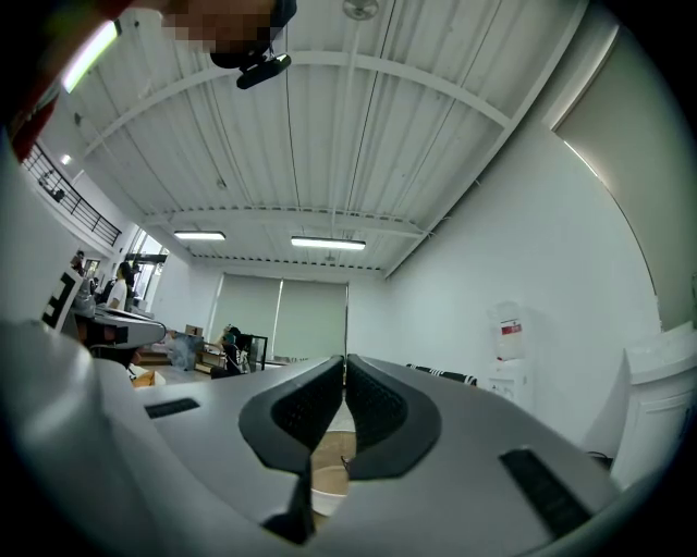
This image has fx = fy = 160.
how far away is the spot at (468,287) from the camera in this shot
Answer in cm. Maybe 168.5 centimetres.
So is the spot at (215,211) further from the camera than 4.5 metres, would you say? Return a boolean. false
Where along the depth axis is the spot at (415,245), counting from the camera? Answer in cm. 276.4 centimetres or so.
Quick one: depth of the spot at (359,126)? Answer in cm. It's 125.7 centimetres away.
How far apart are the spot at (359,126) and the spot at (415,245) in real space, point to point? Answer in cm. It comes to 204.8 centimetres.
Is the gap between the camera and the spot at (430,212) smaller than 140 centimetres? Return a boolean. false
